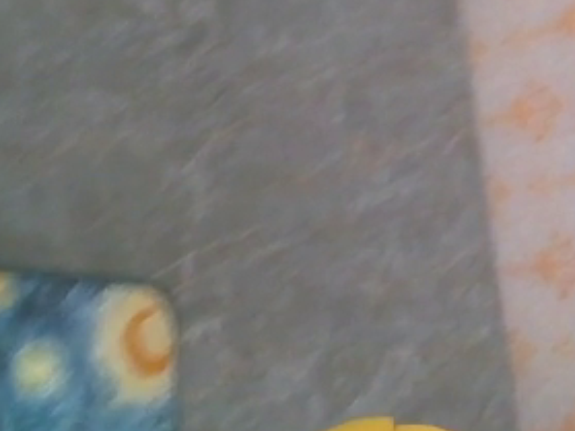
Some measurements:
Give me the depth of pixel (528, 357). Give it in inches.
~27.4 inches

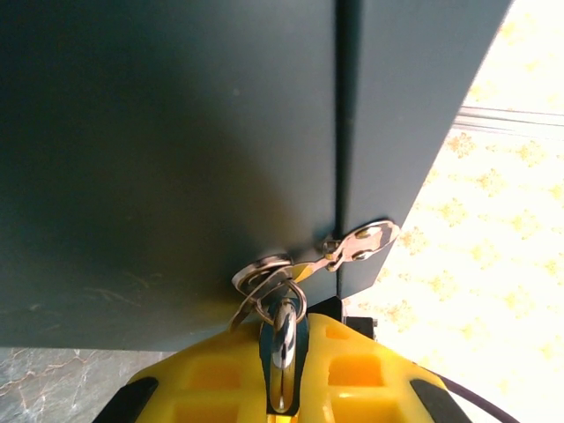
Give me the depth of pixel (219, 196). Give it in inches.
~2.0 inches

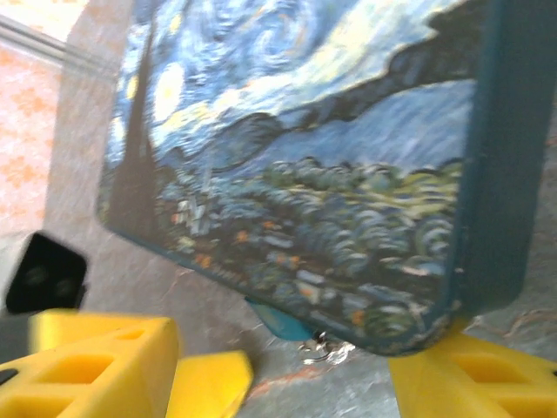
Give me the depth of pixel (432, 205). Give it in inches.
~2.4 inches

